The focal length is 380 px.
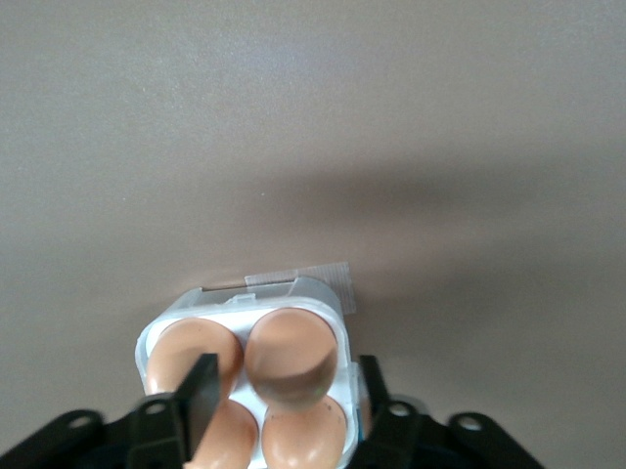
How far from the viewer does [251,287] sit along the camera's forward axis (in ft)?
0.676

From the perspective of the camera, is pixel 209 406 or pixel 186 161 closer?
pixel 209 406

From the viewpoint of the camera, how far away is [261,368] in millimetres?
158

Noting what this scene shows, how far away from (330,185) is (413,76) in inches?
2.56

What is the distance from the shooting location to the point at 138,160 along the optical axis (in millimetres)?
193

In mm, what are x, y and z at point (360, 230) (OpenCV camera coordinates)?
(24, -3, 198)

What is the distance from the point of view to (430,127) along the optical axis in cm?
18.5

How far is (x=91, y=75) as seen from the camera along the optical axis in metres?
0.183

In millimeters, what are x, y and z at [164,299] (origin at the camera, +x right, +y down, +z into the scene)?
(-85, 36, 213)

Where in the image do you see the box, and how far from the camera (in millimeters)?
(187,312), 180 millimeters

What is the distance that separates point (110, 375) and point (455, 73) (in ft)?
0.831

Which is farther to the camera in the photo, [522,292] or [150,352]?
[522,292]

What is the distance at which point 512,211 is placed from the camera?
7.65 inches

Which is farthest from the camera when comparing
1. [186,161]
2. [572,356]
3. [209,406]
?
[572,356]

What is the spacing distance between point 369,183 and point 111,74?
0.450 ft

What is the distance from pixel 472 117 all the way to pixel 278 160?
98 millimetres

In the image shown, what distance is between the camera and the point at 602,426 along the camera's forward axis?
22.4cm

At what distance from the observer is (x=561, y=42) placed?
174 millimetres
